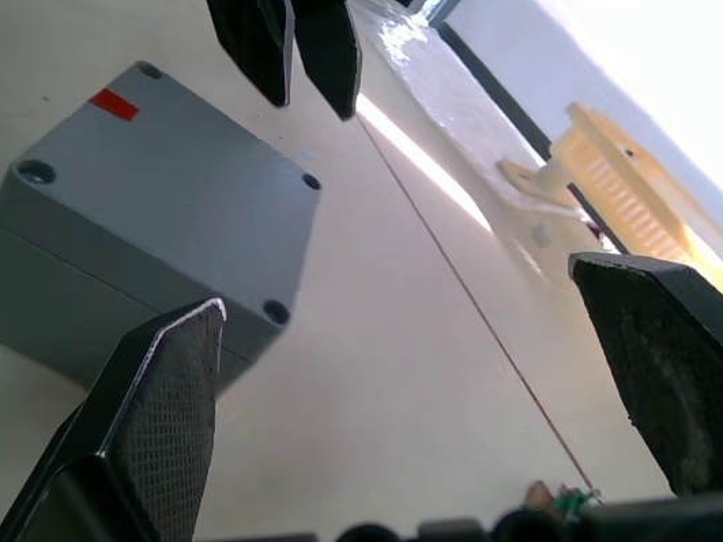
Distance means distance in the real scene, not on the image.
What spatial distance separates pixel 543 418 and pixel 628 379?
21.7cm

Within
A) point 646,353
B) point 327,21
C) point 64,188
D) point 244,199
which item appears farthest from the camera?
point 327,21

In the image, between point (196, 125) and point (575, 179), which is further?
point (575, 179)

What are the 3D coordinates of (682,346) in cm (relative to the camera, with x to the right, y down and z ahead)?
(4.1, 1.0, 6.9)

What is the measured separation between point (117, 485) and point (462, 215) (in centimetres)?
35.8

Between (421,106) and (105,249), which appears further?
(421,106)

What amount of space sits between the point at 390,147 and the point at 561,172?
0.661 ft

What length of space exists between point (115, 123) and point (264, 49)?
5.8 cm

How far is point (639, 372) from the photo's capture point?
0.081 metres

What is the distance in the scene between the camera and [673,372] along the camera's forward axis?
0.072 m

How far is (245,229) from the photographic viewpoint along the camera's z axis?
13.9cm

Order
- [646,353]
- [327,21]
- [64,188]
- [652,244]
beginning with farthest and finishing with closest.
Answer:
1. [652,244]
2. [327,21]
3. [64,188]
4. [646,353]

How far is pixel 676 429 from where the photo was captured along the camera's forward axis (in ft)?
0.239

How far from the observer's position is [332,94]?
22.5 centimetres

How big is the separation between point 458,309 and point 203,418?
0.743ft

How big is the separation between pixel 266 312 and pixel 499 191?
1.244 feet

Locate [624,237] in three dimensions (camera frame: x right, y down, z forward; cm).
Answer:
(20.6, -2.6, 41.9)

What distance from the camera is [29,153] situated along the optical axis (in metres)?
0.106

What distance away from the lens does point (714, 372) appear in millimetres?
63

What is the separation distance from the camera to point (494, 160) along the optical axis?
20.23 inches

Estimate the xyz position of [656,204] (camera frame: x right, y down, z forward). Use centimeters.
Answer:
(22.3, -5.0, 40.3)

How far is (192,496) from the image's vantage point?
0.078 metres

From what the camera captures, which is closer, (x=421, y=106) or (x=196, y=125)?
(x=196, y=125)
